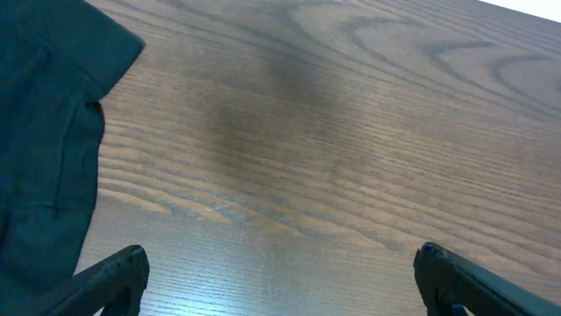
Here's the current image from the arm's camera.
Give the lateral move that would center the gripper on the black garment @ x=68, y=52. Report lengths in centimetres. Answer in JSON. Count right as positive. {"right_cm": -22.2}
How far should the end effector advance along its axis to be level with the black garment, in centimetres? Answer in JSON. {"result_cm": 24.0}
